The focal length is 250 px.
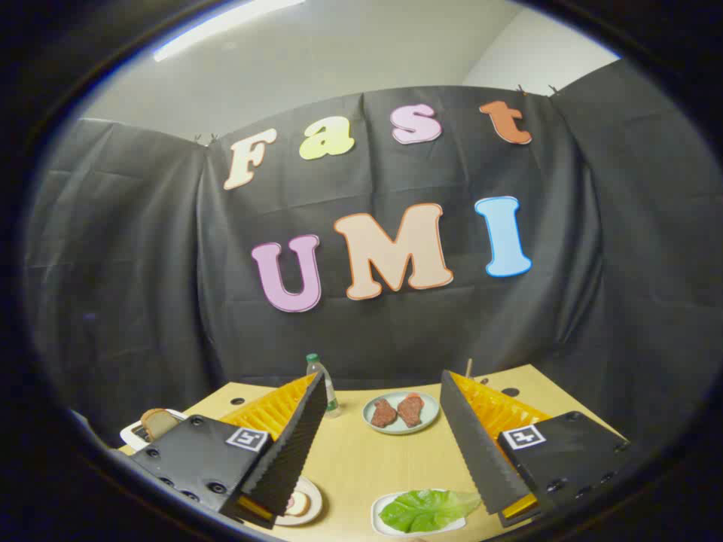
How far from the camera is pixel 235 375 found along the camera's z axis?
91.6 centimetres

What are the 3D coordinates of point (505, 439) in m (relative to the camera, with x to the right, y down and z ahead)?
(0.049, 0.068, 0.056)

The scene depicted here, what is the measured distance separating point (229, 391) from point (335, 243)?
30.43 inches

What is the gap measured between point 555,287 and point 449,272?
1.276 feet

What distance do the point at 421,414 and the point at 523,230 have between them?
723 mm

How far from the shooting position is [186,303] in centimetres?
87.6

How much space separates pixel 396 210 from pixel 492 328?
1.820 feet

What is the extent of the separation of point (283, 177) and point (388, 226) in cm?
47.6

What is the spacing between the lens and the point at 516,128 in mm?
662

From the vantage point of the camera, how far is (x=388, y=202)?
780 millimetres

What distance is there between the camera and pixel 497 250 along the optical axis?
2.330ft

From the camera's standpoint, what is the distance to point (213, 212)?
0.946 metres

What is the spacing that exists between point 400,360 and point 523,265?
0.561 meters

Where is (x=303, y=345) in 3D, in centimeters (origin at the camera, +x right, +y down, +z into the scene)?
(-21.8, 30.9, 85.6)

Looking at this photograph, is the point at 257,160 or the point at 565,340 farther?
the point at 257,160

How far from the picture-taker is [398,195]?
77.3cm

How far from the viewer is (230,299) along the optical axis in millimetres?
924

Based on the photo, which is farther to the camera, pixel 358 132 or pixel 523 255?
pixel 358 132

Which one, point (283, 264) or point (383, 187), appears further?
point (283, 264)

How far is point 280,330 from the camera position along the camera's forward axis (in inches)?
34.45

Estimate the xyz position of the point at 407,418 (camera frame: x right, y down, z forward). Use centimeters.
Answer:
(10.3, 42.2, 50.7)
